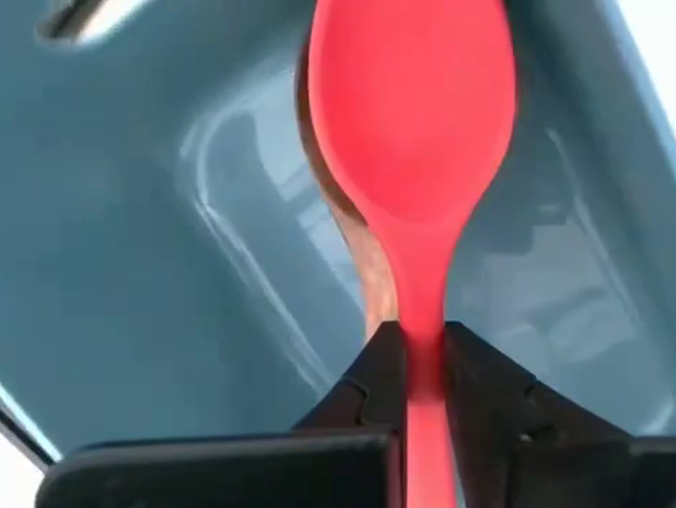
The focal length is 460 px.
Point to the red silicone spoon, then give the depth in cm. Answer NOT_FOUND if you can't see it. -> [413, 100], 8.9cm
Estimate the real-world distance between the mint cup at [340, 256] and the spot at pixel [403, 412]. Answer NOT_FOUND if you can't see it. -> NOT_FOUND
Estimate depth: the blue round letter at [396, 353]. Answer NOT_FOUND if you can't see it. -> NOT_FOUND
